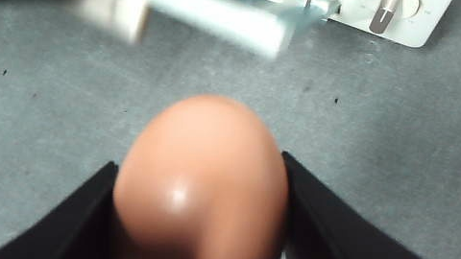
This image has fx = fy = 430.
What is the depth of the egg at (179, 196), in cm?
9.6
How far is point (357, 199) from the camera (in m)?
0.315
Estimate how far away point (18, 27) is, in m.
0.433
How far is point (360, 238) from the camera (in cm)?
7.9
